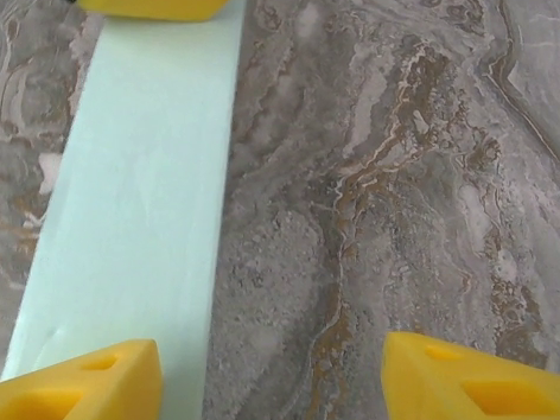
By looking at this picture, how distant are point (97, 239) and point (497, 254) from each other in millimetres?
216

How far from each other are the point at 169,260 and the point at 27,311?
3.1 centimetres

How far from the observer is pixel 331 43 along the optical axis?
11.44 inches

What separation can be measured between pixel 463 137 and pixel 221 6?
196 millimetres

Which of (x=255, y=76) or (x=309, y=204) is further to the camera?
(x=255, y=76)

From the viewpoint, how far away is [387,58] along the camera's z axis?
29.5 cm

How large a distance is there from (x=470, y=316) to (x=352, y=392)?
2.86 inches

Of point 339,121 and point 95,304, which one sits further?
point 339,121

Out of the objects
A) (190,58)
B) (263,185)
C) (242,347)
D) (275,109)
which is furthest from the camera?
(275,109)

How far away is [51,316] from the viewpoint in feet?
0.32

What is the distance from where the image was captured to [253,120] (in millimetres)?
254

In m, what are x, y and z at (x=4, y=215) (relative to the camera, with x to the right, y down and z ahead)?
(-0.125, 0.002, 0.206)

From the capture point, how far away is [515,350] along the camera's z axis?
0.762 ft

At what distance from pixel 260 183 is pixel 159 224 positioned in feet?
0.43

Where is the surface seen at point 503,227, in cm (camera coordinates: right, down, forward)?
(12.4, 0.9, 26.0)

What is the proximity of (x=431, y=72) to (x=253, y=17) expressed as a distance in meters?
0.12

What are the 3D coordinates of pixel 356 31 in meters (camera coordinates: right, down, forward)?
(0.050, -0.117, 0.299)

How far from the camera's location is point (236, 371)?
0.20 meters

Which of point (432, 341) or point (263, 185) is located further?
point (263, 185)

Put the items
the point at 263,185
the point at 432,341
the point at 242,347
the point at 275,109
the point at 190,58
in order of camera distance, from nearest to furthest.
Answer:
the point at 432,341
the point at 190,58
the point at 242,347
the point at 263,185
the point at 275,109

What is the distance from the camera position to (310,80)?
275mm

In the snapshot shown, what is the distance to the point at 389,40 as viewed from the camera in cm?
30.2

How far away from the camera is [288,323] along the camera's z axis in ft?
0.70
